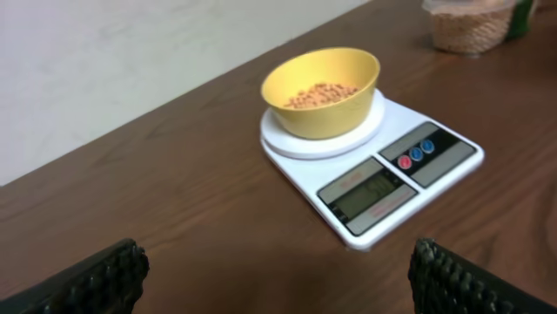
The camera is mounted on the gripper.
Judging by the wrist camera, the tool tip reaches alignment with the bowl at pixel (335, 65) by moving up.
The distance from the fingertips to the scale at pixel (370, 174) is 0.18 metres.
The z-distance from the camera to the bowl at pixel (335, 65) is 0.32 metres.
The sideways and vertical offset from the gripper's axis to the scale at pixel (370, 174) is 0.08 metres to the right and 0.05 metres down.
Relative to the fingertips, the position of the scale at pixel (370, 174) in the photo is higher.
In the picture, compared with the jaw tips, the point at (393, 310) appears lower.
